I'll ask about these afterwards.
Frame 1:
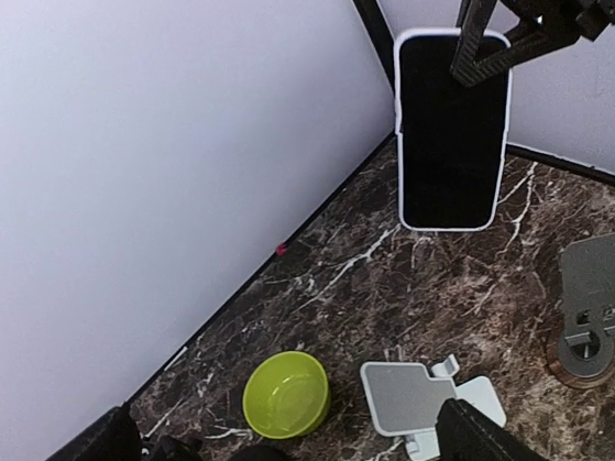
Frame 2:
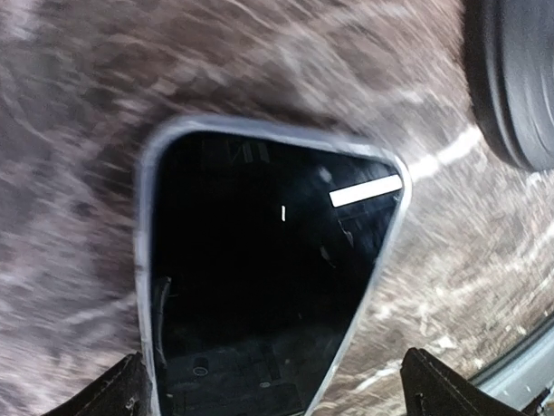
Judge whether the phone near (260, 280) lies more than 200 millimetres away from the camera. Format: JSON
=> {"result": false}
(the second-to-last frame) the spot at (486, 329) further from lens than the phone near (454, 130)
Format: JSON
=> {"result": true}
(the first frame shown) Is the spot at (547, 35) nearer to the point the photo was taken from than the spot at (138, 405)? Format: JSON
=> {"result": true}
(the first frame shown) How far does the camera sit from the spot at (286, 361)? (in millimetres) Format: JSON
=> {"result_mm": 460}
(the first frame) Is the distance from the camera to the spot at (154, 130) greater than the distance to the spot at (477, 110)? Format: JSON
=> {"result": true}
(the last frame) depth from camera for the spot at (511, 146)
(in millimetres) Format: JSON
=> {"result_mm": 94}
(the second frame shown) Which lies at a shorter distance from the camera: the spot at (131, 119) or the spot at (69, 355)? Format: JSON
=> {"result": "spot at (131, 119)"}
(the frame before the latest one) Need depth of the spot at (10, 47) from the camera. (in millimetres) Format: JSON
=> {"result_mm": 335}
